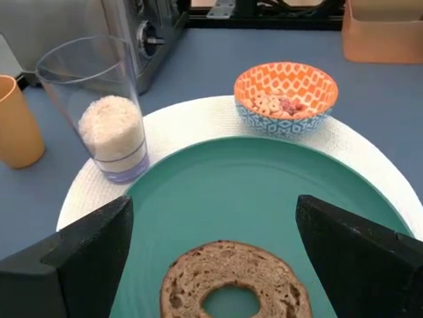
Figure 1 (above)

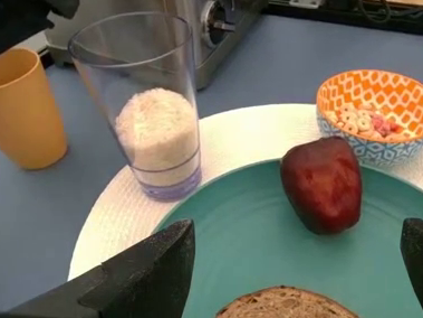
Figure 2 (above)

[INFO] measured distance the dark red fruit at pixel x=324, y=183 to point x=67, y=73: 0.444m
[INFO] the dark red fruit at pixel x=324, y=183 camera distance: 0.255m
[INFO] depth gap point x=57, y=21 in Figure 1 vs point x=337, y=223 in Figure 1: 0.321m
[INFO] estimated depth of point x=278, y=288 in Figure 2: 0.239m
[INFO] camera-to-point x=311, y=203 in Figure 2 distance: 0.260m
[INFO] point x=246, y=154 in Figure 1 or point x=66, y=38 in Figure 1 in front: point x=246, y=154 in Figure 1
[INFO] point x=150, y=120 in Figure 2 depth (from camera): 0.282m
